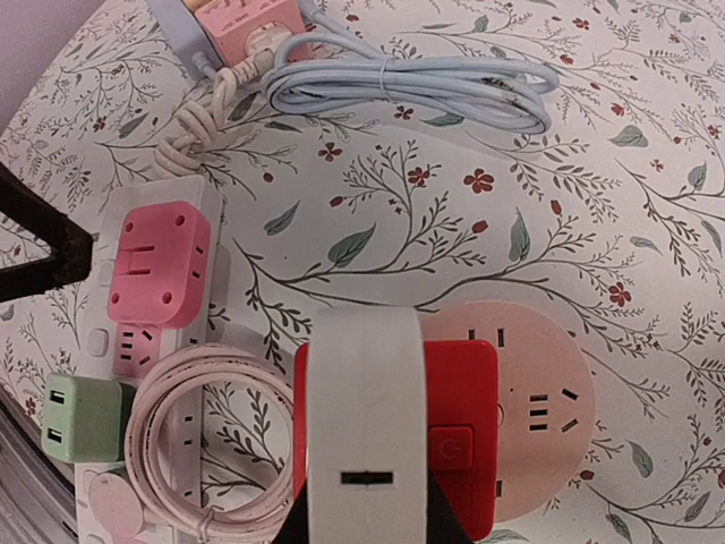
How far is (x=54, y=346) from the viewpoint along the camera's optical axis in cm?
22.2

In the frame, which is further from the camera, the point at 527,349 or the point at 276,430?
the point at 276,430

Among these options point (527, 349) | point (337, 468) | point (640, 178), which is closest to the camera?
point (337, 468)

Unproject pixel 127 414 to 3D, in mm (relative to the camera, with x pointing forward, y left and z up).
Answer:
(157, 117, -71)

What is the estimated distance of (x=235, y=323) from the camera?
209 millimetres

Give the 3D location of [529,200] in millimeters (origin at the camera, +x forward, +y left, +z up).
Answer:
(208, -96, 41)

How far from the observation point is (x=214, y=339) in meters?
0.208

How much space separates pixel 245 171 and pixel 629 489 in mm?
300

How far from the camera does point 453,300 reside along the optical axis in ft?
0.646

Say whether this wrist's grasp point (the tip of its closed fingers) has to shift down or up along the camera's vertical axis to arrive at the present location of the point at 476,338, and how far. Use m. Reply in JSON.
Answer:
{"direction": "up", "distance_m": 0.024}

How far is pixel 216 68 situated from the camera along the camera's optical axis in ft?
0.855

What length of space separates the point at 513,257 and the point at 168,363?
0.185 m

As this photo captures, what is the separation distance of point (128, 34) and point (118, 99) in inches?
4.75

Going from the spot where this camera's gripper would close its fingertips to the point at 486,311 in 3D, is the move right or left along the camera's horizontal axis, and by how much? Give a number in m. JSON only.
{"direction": "right", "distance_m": 0.051}

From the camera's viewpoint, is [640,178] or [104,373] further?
[640,178]

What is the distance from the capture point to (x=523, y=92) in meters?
0.177

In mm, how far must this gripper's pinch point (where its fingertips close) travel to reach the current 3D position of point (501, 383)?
78

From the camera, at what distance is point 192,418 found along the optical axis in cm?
18.0

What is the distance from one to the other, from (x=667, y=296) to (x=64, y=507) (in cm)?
42.7

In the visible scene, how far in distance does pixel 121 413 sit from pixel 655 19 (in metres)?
0.516

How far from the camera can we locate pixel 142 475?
13.9 centimetres

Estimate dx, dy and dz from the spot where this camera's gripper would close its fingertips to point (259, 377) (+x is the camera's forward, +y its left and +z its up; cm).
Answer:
(8.6, 5.2, 0.0)

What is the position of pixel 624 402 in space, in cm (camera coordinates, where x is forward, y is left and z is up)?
(16.7, -14.0, -7.1)

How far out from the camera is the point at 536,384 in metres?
0.143

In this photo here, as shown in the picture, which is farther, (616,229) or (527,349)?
(616,229)

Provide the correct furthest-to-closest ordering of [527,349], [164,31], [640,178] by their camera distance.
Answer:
1. [164,31]
2. [640,178]
3. [527,349]

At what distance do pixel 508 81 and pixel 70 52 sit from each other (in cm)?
52.8
